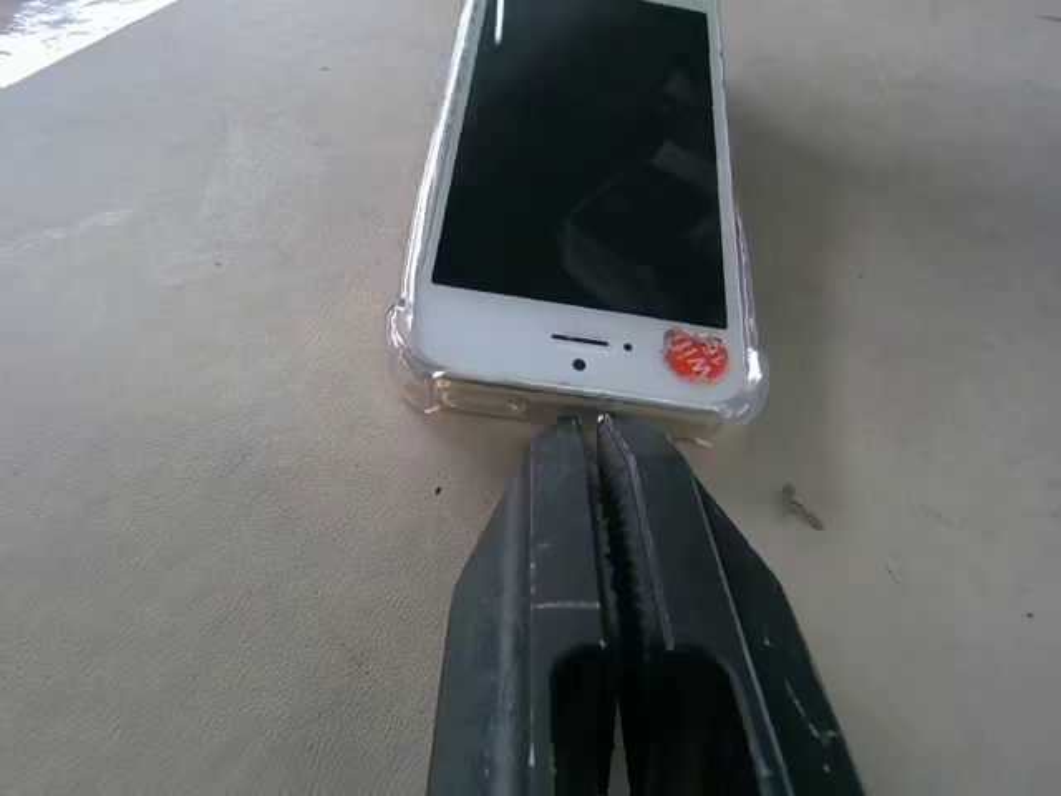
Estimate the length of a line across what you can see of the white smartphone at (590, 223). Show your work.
True size ~ 6.2 cm
Edges: (411, 223), (741, 223)
Size in the image = 741 - 411 = 330 px
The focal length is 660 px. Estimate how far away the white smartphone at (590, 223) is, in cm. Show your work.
Distance = focal length * true size / size in the image = 660 * 6.2 / 330 = 12.4 cm
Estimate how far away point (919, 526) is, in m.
0.104
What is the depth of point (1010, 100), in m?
0.197
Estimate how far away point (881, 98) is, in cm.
18.6
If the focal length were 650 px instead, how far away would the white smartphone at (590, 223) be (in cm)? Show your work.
Distance = focal length * true size / size in the image = 650 * 6.2 / 330 = 12.2 cm
